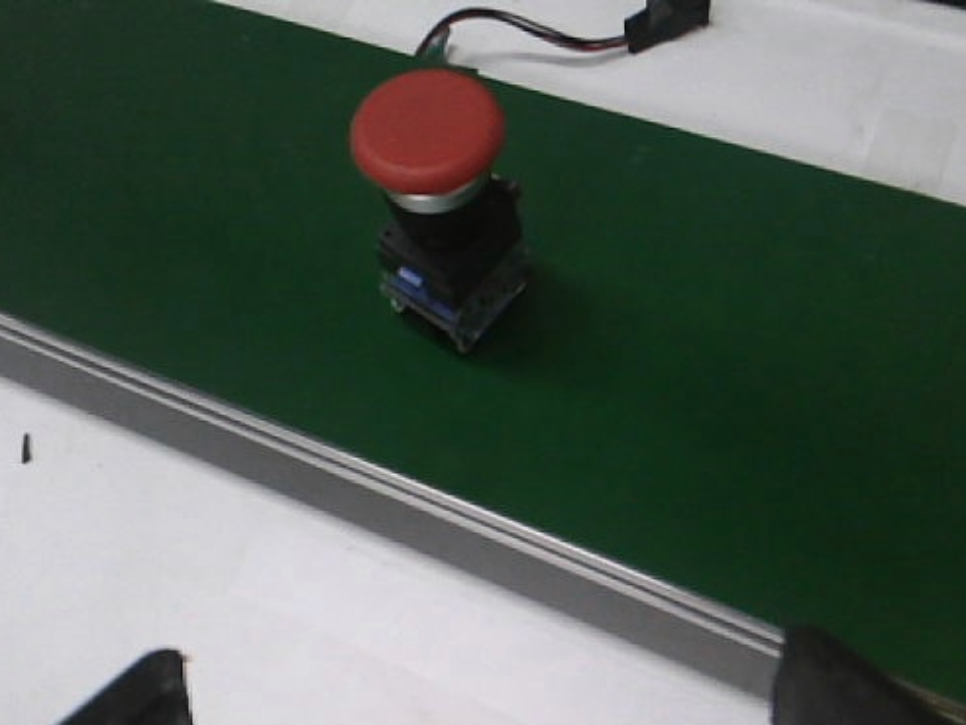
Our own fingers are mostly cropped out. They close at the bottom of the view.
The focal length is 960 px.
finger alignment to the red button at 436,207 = Left: 1 centimetre, up: 4 centimetres.
